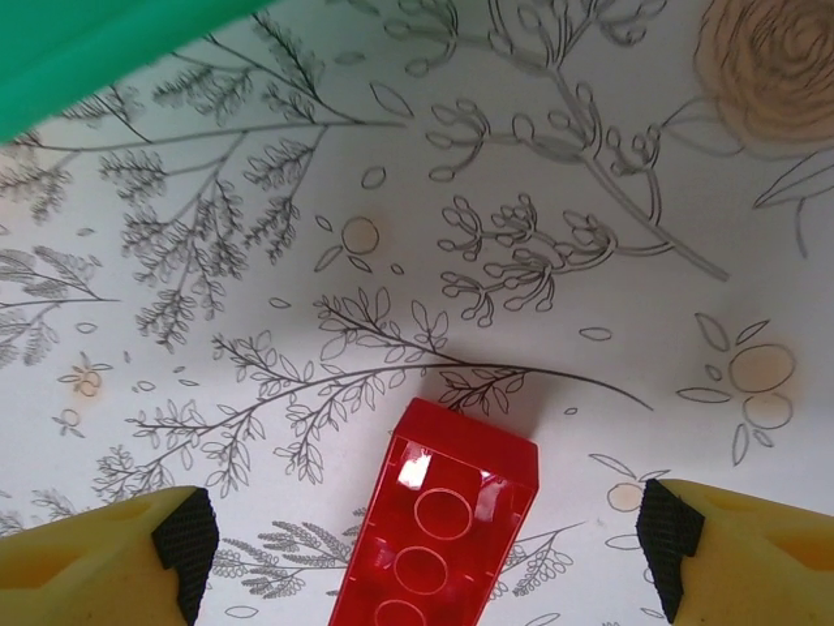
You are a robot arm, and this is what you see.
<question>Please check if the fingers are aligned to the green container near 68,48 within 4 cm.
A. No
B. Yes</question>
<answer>A. No</answer>
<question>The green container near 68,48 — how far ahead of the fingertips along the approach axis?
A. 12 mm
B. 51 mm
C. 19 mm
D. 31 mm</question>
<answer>D. 31 mm</answer>
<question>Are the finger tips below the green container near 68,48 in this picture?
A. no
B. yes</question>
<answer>B. yes</answer>
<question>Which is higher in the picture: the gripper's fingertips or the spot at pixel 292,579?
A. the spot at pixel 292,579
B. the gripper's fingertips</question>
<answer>B. the gripper's fingertips</answer>
